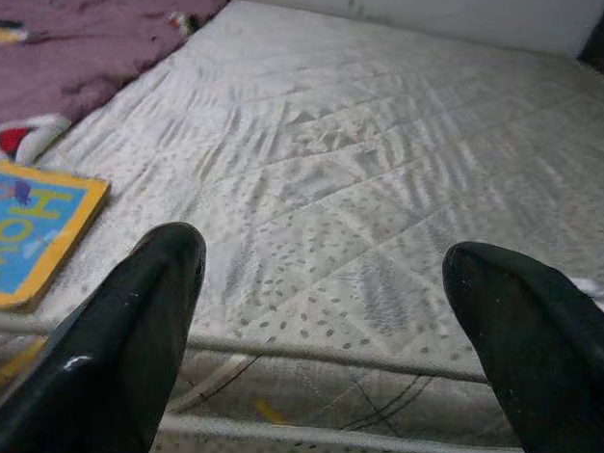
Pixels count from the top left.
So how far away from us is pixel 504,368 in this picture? 7.7 centimetres.
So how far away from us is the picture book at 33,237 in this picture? 35.8 centimetres.
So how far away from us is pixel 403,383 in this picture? 31.8 centimetres.
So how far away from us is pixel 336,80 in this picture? 82.8 centimetres.
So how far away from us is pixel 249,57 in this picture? 86.1 centimetres.
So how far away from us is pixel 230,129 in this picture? 59.4 centimetres.
